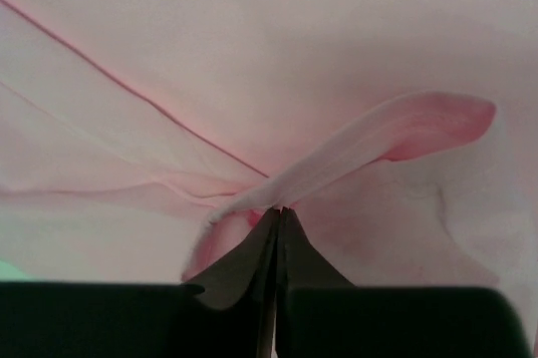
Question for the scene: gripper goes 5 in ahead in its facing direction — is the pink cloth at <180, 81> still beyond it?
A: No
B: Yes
A
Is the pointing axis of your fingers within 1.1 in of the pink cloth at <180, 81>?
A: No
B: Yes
A
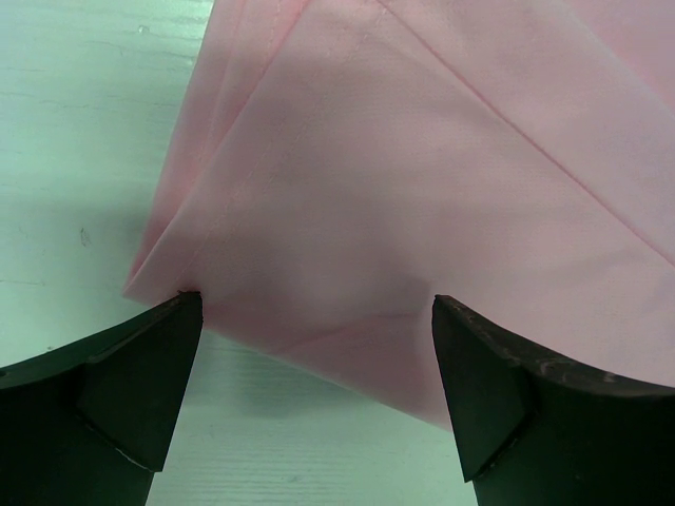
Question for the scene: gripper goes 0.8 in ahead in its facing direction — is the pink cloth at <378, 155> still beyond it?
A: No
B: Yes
B
